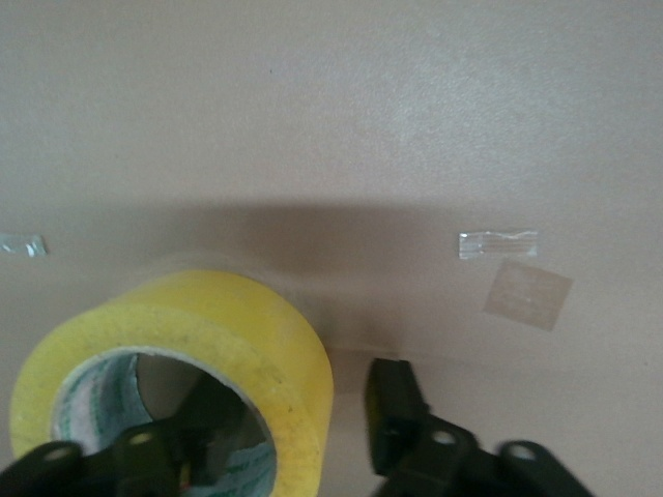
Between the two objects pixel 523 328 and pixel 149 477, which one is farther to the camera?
pixel 523 328

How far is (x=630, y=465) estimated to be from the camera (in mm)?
173

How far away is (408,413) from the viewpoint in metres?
0.115

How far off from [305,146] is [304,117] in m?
0.011

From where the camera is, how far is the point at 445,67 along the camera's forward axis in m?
0.150

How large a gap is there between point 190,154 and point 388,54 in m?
0.088

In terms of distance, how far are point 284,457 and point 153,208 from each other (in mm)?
111

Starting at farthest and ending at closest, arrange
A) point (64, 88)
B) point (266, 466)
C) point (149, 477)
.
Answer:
point (64, 88), point (266, 466), point (149, 477)

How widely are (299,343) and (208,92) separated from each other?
104mm

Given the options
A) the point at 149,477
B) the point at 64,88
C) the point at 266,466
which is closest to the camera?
the point at 149,477

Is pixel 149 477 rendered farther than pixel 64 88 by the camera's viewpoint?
No

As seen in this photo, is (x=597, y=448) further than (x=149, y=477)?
Yes

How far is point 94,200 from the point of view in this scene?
0.171 m

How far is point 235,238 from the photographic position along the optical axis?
0.169 m

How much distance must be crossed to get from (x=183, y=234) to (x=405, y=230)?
9.3 cm

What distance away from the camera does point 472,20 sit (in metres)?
0.146

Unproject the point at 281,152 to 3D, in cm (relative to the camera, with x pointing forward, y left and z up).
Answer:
(16.0, 2.1, 3.9)

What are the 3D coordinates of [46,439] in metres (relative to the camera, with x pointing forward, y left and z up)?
(0.133, 0.096, -0.063)

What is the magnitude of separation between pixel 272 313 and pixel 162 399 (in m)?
0.081

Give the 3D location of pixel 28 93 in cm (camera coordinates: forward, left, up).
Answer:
(16.4, 12.6, 6.5)

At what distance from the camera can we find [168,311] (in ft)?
0.394

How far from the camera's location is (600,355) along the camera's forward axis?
165 millimetres

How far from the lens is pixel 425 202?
0.523ft
